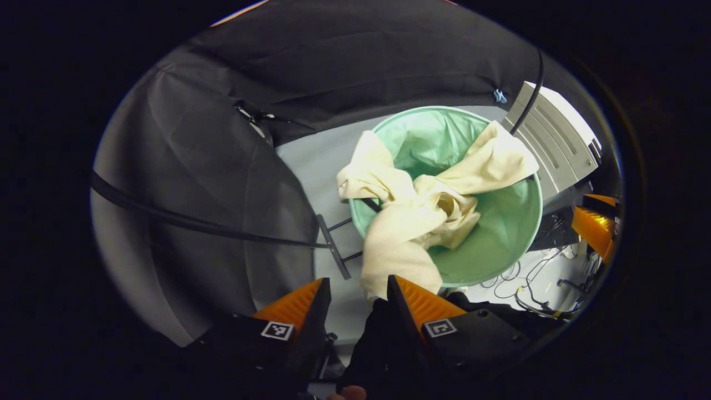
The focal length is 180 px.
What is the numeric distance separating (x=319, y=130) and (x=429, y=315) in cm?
110.4

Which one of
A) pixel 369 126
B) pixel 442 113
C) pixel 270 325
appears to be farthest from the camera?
pixel 369 126

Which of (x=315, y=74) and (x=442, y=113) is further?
(x=315, y=74)

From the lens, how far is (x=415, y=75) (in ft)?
1.978

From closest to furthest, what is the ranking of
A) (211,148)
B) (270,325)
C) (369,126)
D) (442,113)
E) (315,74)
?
(270,325), (442,113), (211,148), (315,74), (369,126)

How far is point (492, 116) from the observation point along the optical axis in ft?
2.370

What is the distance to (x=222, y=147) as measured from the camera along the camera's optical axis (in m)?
0.495

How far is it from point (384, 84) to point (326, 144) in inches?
19.91

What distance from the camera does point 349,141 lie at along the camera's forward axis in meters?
0.957

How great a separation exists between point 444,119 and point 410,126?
93 mm

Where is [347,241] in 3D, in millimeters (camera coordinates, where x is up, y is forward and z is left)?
(-209, 793, 38)

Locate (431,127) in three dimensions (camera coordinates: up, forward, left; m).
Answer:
(0.195, 0.353, -0.177)

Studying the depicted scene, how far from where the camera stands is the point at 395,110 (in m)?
0.887

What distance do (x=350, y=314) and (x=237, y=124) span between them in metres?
1.107

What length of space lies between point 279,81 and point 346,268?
3.311 feet

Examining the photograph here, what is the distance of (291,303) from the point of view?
0.101m

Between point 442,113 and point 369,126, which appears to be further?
point 369,126

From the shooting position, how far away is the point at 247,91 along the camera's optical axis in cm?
52.9

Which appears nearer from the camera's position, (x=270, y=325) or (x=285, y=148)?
(x=270, y=325)

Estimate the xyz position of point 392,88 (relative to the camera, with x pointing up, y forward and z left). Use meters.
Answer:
(0.651, 0.713, -0.188)

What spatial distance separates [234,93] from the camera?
495 millimetres

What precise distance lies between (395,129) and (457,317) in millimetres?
378

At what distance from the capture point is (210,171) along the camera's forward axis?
0.442 m
